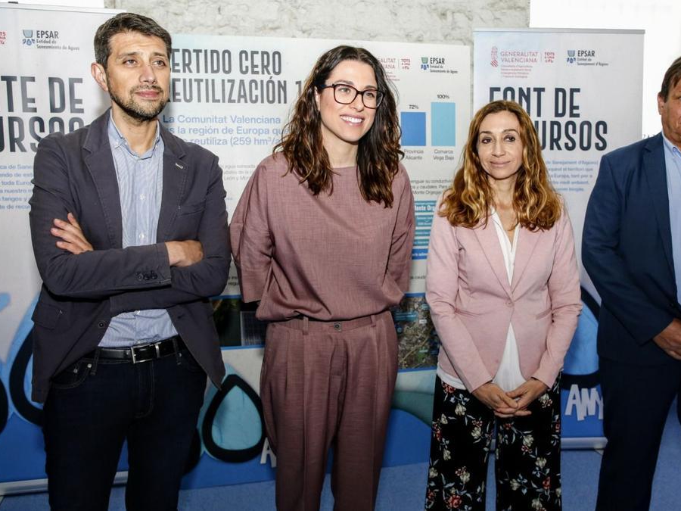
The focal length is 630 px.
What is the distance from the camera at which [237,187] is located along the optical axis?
296 cm

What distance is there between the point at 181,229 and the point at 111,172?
24cm

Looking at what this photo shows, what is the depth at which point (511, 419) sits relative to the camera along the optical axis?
1992mm

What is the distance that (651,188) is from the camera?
81.3 inches

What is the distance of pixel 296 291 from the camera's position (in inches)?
72.6

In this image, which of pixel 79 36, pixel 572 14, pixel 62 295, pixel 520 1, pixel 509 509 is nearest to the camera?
pixel 62 295

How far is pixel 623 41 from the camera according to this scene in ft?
9.95

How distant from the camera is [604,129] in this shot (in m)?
3.09

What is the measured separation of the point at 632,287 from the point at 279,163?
4.00ft

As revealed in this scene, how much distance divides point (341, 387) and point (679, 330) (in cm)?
112

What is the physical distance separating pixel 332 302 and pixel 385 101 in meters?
0.64

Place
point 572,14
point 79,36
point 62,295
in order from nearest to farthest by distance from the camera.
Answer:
point 62,295 → point 79,36 → point 572,14

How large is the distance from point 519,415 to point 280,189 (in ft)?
3.36

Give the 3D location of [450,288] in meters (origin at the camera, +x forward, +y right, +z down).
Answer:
(2.03, 0.36, 0.11)

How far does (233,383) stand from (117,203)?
155 centimetres

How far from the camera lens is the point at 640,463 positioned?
211cm

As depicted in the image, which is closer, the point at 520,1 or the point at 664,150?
the point at 664,150

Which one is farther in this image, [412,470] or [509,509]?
[412,470]

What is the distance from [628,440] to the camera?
211 centimetres

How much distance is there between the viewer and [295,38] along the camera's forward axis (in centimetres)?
295

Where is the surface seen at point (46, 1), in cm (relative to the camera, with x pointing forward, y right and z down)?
(339, -153, -132)

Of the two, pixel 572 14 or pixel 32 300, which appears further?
pixel 572 14

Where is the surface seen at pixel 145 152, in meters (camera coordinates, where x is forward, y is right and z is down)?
(1.82, -0.55, -0.29)
